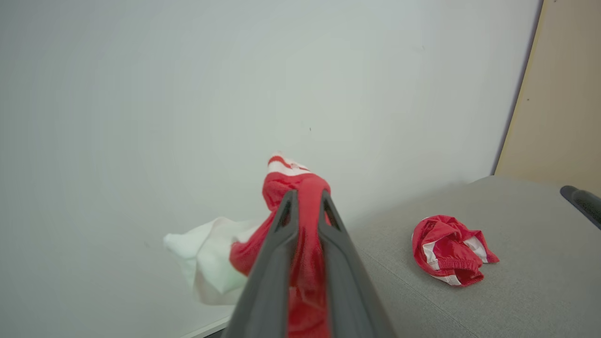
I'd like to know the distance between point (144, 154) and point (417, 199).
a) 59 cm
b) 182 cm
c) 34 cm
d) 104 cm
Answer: d) 104 cm
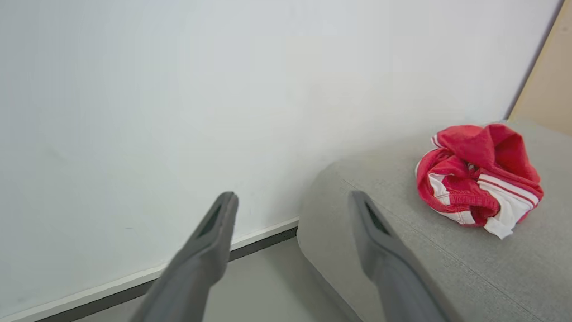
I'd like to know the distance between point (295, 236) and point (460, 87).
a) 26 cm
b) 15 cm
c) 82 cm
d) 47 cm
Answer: c) 82 cm
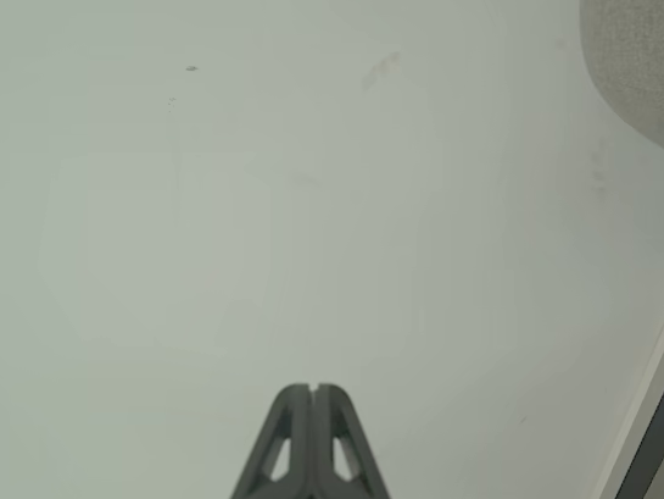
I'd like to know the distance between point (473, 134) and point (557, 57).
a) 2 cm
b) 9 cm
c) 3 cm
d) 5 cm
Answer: b) 9 cm
